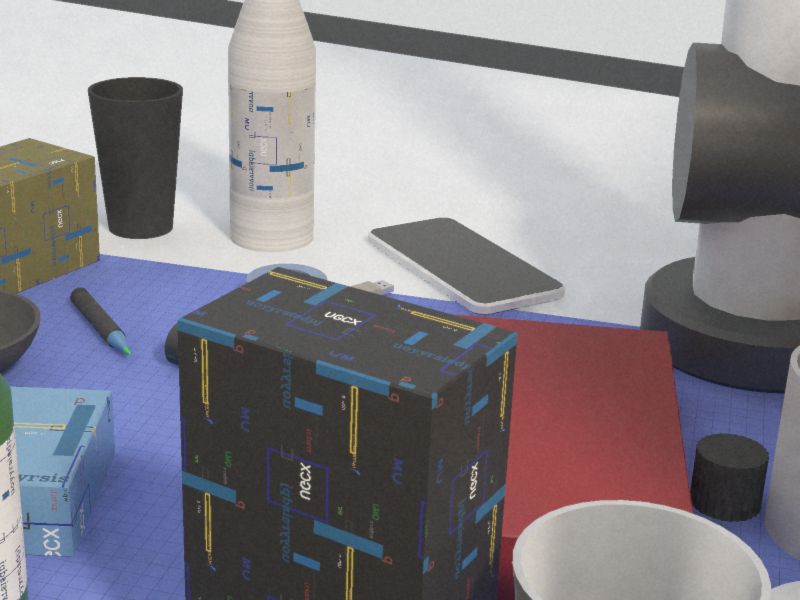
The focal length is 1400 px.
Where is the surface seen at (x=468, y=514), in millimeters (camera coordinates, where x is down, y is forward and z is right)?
(74, 484, 24)

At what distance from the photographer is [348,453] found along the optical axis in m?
0.462

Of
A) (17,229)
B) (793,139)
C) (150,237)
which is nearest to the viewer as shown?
(793,139)

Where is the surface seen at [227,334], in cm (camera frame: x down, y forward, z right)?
(1.2, 47.3, -5.8)

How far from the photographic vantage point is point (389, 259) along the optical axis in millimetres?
981

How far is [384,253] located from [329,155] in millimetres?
226

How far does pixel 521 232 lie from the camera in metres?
1.040

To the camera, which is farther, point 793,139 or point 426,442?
point 793,139

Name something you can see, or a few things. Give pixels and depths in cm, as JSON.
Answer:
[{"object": "phone", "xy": [466, 265], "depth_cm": 95.3}, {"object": "cup", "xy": [137, 152], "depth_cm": 96.7}]

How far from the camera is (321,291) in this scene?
0.508m

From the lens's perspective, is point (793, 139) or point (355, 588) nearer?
point (355, 588)

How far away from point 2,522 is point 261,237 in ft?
1.468

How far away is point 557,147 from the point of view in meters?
1.239

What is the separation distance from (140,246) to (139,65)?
1.675ft

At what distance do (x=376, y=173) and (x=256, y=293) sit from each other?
658 millimetres

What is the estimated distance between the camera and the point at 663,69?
5.098 m

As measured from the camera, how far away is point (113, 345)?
32.53 inches

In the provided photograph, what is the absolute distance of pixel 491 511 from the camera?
1.645ft
